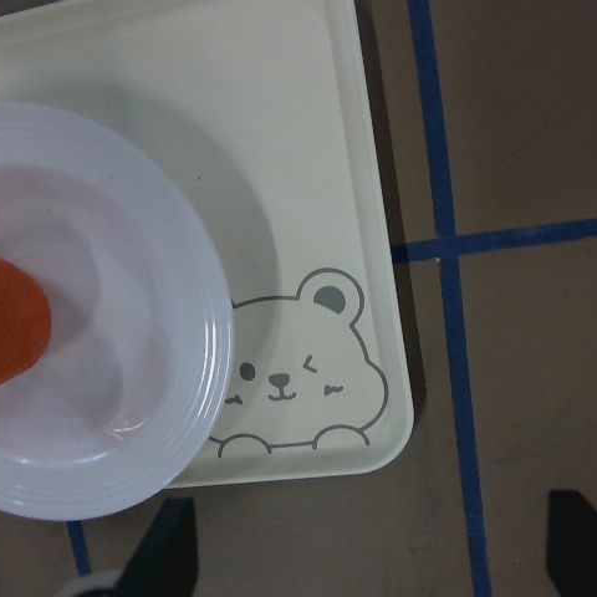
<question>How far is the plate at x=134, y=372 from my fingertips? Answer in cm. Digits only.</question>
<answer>20.8</answer>
